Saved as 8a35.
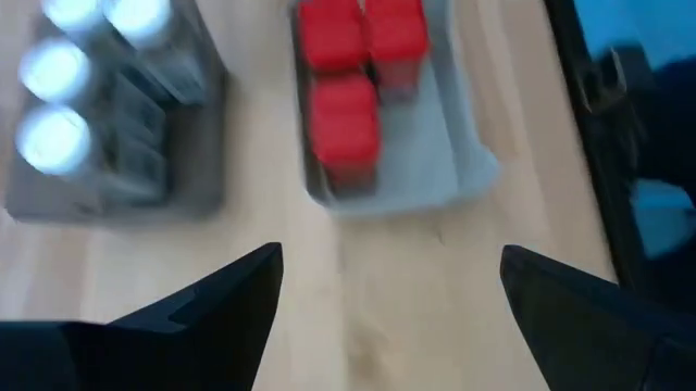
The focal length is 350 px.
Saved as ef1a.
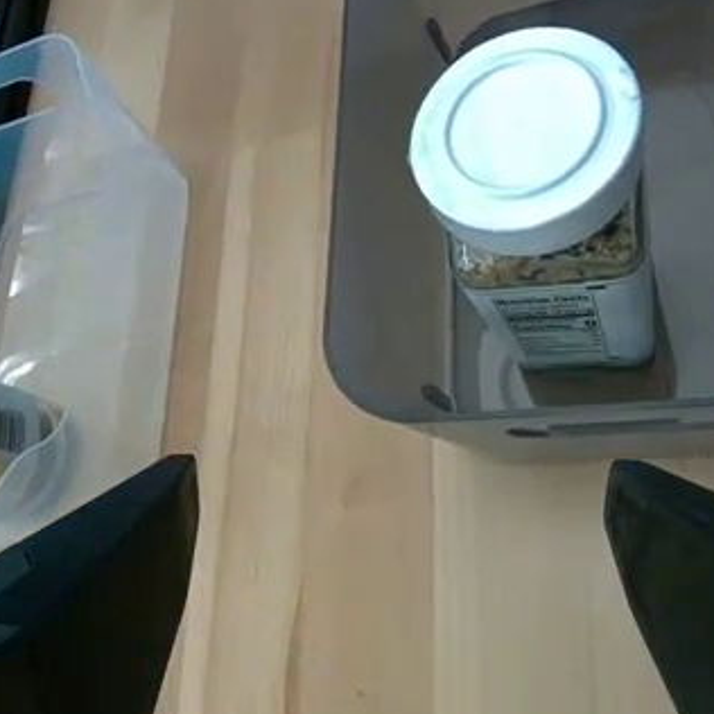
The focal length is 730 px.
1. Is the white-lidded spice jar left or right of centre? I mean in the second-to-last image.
Left.
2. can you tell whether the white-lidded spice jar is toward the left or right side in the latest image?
Right.
